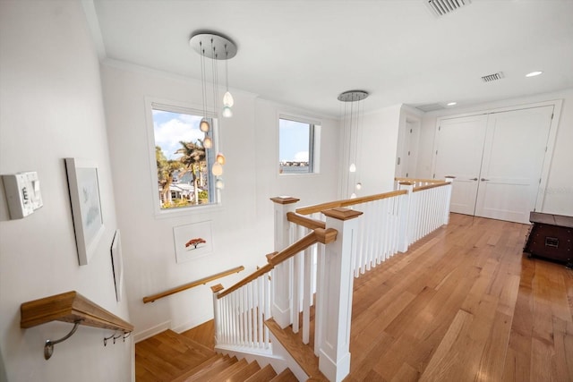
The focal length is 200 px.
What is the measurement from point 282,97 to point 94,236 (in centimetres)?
340

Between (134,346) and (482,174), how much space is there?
712 centimetres

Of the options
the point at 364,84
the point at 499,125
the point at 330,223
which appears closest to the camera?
the point at 330,223

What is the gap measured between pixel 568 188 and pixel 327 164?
442 centimetres

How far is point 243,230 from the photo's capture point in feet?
12.1

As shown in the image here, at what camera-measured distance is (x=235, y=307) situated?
214 cm

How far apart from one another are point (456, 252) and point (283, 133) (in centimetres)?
365

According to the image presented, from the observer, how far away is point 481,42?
2.04 metres

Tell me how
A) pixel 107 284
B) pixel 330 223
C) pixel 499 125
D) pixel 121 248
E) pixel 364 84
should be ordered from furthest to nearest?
pixel 499 125, pixel 364 84, pixel 121 248, pixel 107 284, pixel 330 223

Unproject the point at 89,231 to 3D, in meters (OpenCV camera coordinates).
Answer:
(-1.24, 0.25, 1.23)

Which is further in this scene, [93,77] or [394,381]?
[93,77]

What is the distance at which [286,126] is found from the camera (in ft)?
14.7

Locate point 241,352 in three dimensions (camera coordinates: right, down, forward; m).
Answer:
(-0.47, 1.68, 2.03)

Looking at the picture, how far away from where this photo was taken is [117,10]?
1613mm

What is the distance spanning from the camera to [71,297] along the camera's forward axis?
61cm

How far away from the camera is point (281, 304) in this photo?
4.92 feet

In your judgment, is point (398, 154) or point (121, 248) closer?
point (121, 248)

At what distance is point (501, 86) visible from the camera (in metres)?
3.24

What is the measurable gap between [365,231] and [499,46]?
8.10 feet

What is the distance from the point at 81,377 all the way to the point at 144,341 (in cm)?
245

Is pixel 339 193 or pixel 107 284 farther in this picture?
pixel 339 193

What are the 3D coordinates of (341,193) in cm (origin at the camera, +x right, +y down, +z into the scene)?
(157, 8, 555)

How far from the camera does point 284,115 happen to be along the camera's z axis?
168 inches
